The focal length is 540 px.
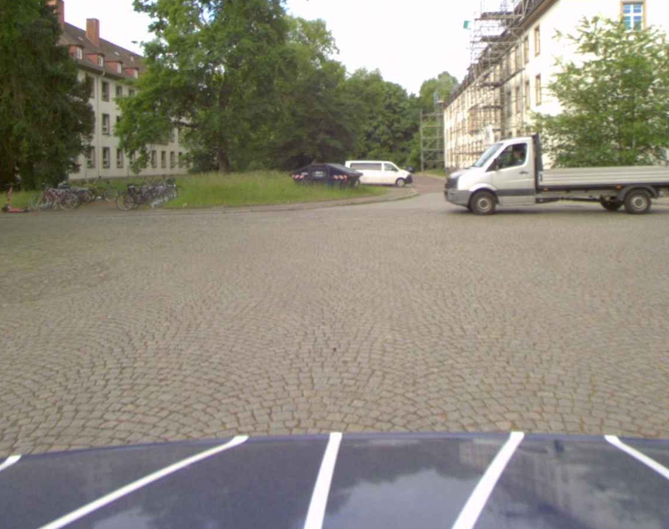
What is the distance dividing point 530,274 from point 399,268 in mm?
2008

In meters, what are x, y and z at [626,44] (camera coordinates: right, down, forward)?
(15.20, -11.34, 26.27)

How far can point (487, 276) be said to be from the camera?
822cm

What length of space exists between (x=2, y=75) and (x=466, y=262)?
86.4 feet

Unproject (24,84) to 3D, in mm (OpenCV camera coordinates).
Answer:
(-15227, -8770, 25184)

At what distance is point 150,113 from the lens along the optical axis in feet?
133

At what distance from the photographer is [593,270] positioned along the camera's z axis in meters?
8.43

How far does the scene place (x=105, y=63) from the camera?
55.1 meters

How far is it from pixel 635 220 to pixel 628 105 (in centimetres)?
1322

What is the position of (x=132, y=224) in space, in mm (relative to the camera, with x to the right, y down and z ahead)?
(-6095, -1236, 16254)

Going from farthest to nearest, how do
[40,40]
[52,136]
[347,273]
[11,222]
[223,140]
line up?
1. [223,140]
2. [52,136]
3. [40,40]
4. [11,222]
5. [347,273]

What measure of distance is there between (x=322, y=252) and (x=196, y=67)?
30.5 meters

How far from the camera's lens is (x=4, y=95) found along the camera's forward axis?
2878 centimetres

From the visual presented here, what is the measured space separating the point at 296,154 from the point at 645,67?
41196 millimetres

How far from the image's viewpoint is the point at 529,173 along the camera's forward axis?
49.8ft

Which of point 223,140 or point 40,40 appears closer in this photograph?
point 40,40

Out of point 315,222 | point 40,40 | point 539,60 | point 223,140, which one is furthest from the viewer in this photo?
point 223,140

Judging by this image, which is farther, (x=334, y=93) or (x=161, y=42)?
(x=334, y=93)

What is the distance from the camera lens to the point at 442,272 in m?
8.54

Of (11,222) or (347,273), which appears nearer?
(347,273)

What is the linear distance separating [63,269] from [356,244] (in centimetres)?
559

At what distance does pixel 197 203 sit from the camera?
874 inches

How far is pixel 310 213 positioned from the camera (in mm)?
18264
